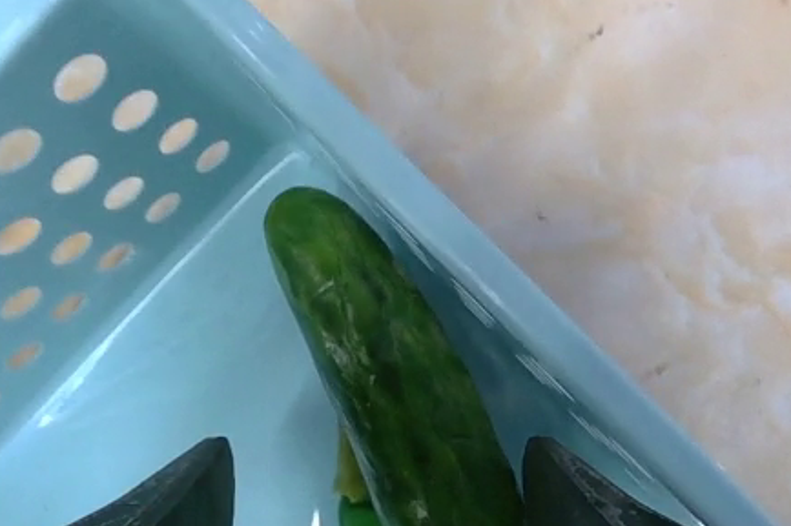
Measure how far the dark green cucumber at <390, 366> is from the gripper's fingertips. Reply in plain English.
Answer: Looks like 2.0 cm.
